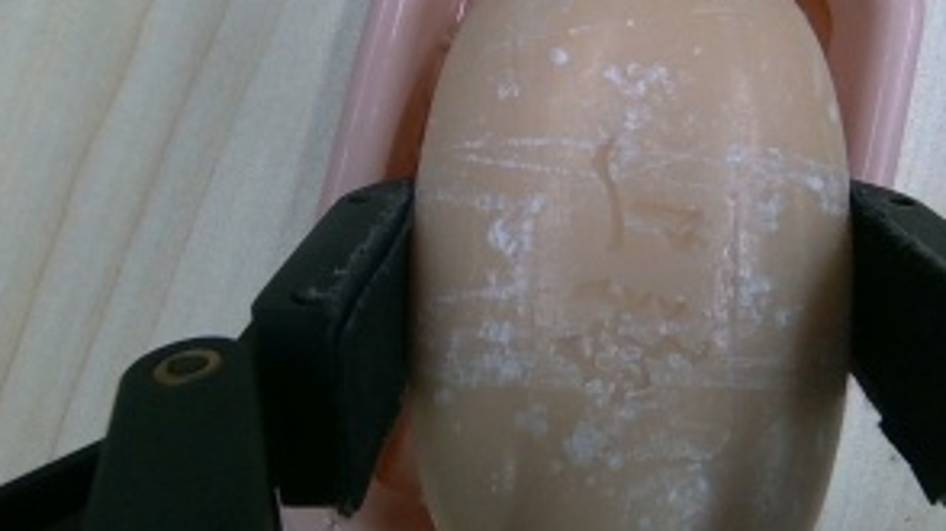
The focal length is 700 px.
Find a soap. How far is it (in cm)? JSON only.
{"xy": [632, 207], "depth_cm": 7.6}
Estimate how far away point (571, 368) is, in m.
0.074
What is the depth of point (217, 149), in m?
0.141
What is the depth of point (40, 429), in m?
0.138
